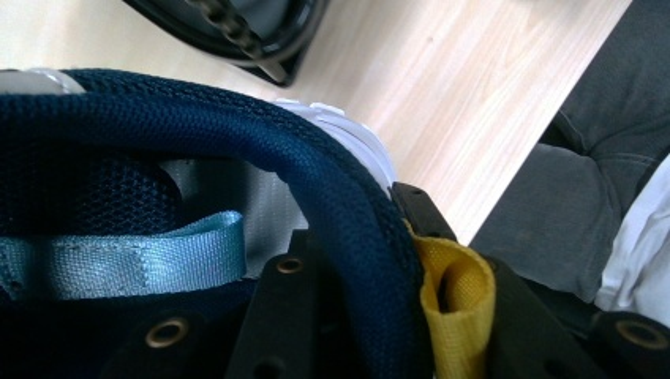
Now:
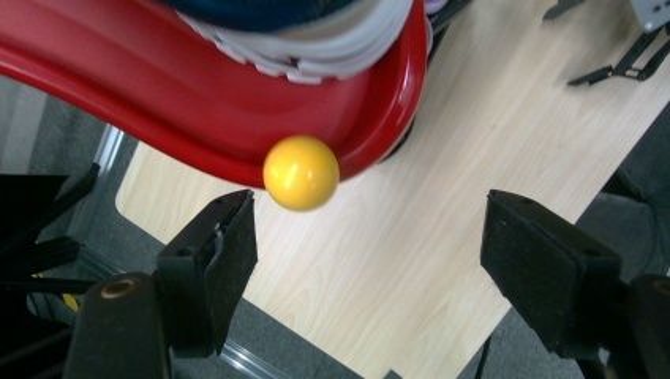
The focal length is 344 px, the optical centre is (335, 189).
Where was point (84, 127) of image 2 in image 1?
out of view
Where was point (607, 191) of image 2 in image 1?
[551, 142]
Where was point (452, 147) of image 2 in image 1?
[379, 66]
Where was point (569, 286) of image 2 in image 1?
on the gripper
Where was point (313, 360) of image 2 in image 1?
hidden
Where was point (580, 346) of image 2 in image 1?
on the gripper
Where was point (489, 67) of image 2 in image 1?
out of view
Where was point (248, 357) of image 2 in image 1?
hidden
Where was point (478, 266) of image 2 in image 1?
hidden
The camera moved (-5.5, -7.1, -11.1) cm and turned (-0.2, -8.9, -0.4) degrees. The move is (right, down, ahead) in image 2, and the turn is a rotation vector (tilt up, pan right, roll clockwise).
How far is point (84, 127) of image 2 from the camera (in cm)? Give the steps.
Match in image 1: out of view, so can't triangulate
Depth ≈ 131.6 cm
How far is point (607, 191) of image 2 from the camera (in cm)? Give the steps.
Match in image 1: (551, 142)
Lens distortion: small
Without the rotation = (551, 142) rotated by (0.2, 8.9, 0.4) degrees = (635, 137)
Shift in y = 137 − 191 = -54 px
Pixels from centre = 137 − 189 = -52 px
Depth = (focal length × move down − pixels from centre × move ahead) / shift = (344 × (-7.1) − (-52) × (-11.1)) / (-54) = (-2442.4 − 577.2) / (-54) = -3019.6 / (-54) = 55.9 cm
